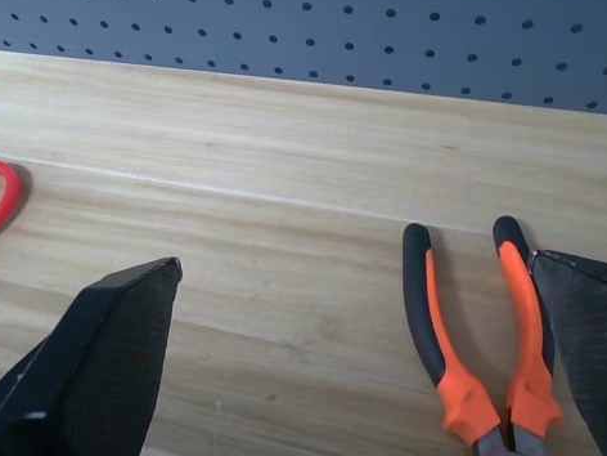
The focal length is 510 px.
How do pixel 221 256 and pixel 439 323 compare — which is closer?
pixel 439 323

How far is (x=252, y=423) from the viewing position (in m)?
0.208

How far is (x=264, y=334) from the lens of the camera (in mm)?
229

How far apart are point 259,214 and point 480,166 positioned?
0.403ft

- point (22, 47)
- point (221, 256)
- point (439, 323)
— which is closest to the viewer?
point (439, 323)

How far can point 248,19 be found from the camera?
29.9 centimetres

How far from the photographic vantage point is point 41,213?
279mm

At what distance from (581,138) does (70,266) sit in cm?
28.5

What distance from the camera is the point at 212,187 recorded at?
0.920 feet

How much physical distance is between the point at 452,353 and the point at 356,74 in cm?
18.5

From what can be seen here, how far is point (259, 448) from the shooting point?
0.662ft

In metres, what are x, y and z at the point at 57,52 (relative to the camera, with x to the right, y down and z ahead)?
(-0.175, -0.125, 0.361)

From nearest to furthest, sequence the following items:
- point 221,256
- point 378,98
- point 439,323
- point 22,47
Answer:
point 439,323 → point 221,256 → point 378,98 → point 22,47

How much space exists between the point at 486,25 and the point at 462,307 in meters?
0.150

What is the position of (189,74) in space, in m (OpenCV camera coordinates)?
(-0.076, -0.102, 0.339)

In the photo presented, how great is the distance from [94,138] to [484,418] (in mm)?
262

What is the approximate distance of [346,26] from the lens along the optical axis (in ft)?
0.944

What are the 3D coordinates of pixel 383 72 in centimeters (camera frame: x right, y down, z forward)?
(4.9, -9.4, 30.7)

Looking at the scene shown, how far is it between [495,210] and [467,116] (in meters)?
0.070

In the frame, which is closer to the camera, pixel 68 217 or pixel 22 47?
pixel 68 217

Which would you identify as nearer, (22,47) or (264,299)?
(264,299)

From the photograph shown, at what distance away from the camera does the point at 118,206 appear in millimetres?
277

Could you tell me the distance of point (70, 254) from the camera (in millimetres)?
261
